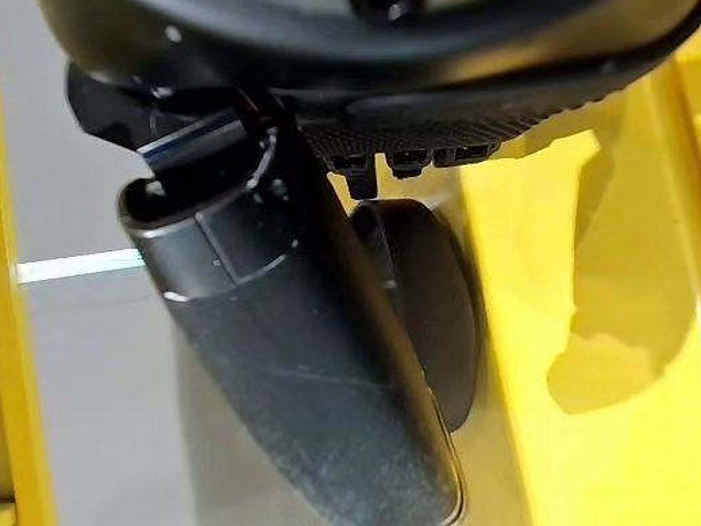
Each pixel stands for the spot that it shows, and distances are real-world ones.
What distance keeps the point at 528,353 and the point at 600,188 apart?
0.08m

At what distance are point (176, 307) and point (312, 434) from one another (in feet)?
0.09

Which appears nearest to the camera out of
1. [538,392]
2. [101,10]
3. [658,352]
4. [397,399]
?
[101,10]

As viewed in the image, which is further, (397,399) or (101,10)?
(397,399)

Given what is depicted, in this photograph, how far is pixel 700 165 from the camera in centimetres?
10.5

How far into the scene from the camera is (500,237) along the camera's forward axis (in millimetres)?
180

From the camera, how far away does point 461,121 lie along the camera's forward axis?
2.69 inches

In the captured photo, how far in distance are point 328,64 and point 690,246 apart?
11.4 cm

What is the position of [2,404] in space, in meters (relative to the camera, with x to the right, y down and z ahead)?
(-0.330, 0.134, 0.396)

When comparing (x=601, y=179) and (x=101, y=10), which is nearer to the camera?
(x=101, y=10)

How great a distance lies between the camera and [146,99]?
56 mm

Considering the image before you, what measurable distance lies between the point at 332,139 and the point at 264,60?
0.096ft

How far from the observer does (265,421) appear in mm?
62

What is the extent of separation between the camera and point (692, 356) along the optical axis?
0.368 ft

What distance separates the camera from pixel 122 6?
0.04 meters

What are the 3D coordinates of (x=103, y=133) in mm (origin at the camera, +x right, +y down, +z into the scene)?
(-37, -19, 61)

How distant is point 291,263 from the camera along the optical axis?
0.05 metres

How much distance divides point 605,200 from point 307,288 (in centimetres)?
12.0

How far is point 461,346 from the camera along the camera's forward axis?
190 mm

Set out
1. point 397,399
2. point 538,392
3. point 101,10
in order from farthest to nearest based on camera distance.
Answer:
point 538,392
point 397,399
point 101,10

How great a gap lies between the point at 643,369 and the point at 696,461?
0.091 ft

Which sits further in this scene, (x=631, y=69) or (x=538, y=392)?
(x=538, y=392)

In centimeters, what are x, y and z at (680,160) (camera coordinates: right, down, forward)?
(9.0, -2.8, 10.7)
